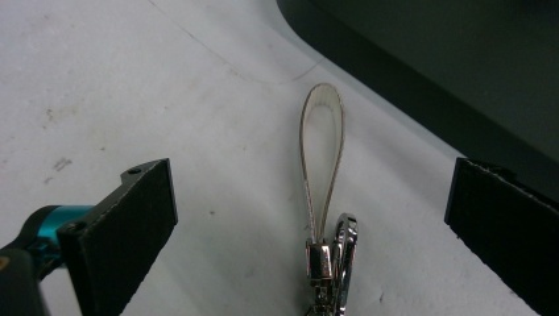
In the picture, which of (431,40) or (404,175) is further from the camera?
(431,40)

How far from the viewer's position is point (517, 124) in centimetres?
14.5

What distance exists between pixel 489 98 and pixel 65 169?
0.723 ft

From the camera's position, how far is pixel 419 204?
0.435 feet

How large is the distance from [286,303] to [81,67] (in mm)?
168

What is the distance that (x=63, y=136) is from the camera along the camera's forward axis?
5.80 inches

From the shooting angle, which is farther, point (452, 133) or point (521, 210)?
point (452, 133)

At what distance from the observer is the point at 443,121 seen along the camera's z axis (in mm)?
135

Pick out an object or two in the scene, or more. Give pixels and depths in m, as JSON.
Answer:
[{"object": "key strap", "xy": [321, 154], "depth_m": 0.142}, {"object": "metal clasp", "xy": [336, 253], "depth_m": 0.116}]

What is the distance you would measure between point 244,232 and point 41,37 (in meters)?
0.173

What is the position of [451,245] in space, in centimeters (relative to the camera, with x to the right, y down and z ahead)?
(7.6, 3.9, 12.6)

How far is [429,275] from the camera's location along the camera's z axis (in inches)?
4.78

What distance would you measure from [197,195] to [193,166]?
15mm

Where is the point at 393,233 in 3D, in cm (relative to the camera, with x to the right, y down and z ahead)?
(5.1, 3.4, 12.8)

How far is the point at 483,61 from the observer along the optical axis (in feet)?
0.522

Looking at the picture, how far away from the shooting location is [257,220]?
0.131 metres

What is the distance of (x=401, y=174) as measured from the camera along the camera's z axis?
13.8cm
